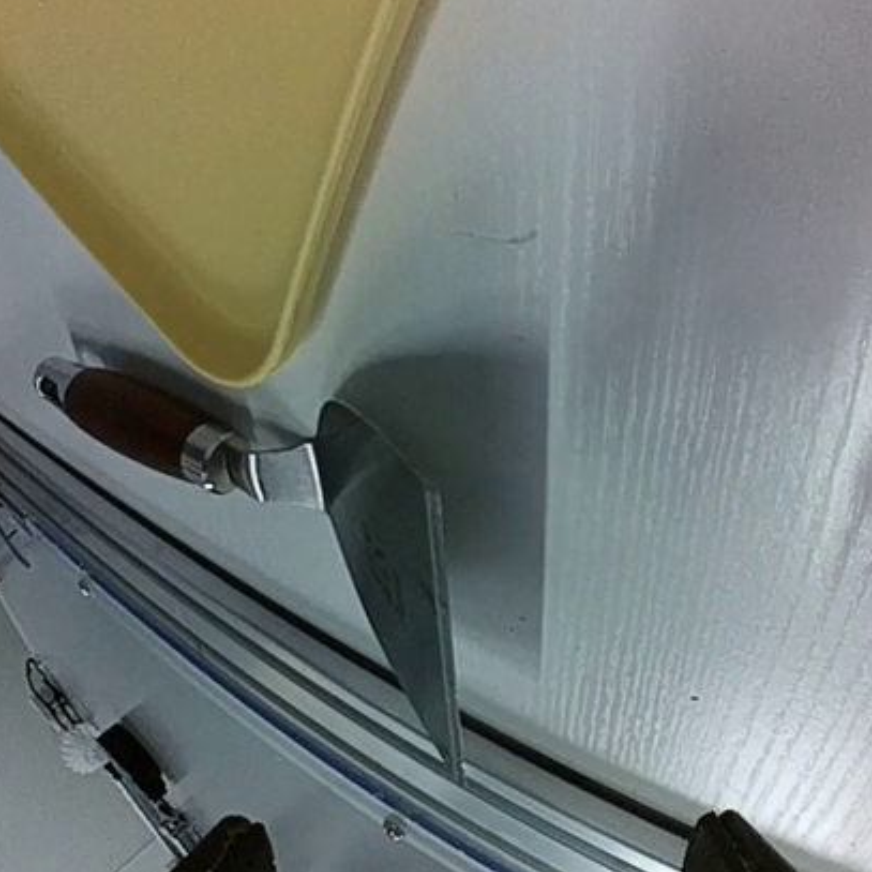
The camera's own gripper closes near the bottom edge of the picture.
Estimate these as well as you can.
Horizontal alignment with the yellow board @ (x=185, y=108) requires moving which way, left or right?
left
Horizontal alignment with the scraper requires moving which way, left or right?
left
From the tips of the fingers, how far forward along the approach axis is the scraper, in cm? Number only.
8.2
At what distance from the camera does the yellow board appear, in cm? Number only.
15.5
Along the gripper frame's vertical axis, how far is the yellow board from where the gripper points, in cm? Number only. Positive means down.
-10.0
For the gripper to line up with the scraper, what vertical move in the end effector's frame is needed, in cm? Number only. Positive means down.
-1.8
